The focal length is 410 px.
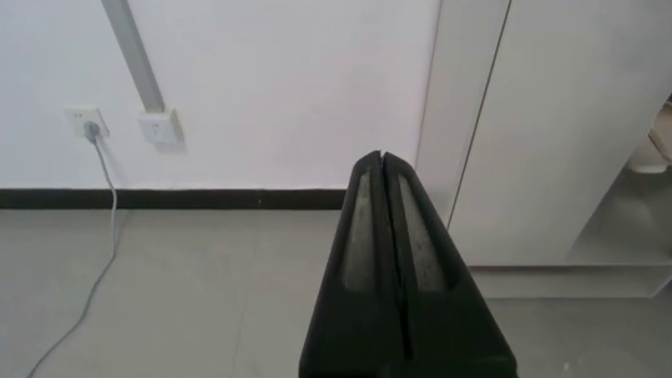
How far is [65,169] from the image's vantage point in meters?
0.916

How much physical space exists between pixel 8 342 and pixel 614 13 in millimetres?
1109

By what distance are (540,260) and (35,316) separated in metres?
0.998

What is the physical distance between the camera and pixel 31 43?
71.9 cm

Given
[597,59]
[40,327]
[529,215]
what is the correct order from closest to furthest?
[597,59] → [529,215] → [40,327]

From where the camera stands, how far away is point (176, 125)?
81.8 cm

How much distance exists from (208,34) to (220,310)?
20.93 inches

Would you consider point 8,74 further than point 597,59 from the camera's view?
Yes

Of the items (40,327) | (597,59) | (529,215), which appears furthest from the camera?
(40,327)

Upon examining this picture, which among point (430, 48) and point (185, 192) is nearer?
point (430, 48)

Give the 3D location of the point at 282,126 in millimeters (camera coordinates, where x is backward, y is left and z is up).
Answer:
(-836, 112, 129)

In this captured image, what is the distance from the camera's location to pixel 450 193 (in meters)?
0.617

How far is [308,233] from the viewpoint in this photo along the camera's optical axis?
3.133 ft

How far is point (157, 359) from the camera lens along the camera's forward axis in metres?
0.769

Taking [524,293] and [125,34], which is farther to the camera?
[524,293]

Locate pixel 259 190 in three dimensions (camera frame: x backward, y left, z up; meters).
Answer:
(-0.953, 0.179, -0.002)

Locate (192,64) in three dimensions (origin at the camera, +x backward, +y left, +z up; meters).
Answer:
(-0.746, 0.264, 0.229)

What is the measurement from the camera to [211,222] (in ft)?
3.191

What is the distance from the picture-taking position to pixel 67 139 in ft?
2.819

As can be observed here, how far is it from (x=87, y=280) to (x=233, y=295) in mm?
317

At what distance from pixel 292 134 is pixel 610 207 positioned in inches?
26.93

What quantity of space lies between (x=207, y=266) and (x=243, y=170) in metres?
0.225

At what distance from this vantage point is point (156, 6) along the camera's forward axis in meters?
0.677
